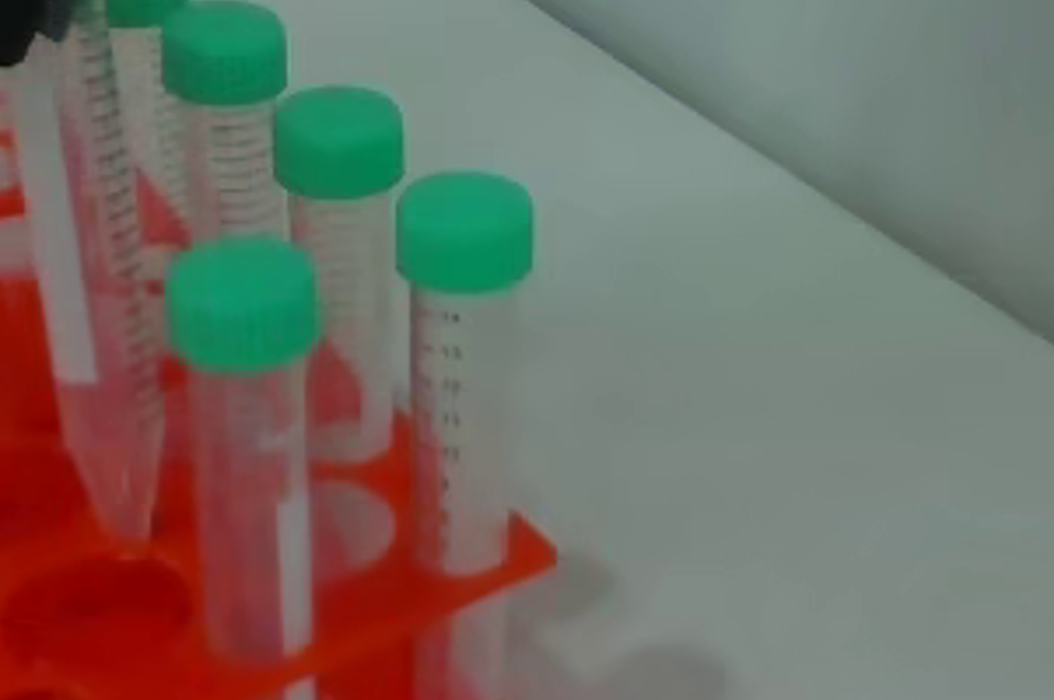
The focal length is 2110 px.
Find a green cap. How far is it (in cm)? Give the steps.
Position in the image: (463, 222)
Edges: (397, 232), (534, 232)
Size in pixels = 534 − 397 = 137 px
True size ≈ 2.0 cm
Distance from the camera = focal length × true size / size in pixels = 2110 × 2.0 / 137 = 30.8 cm
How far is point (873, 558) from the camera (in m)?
0.426
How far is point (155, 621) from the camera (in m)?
0.340
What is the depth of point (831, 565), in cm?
42.2
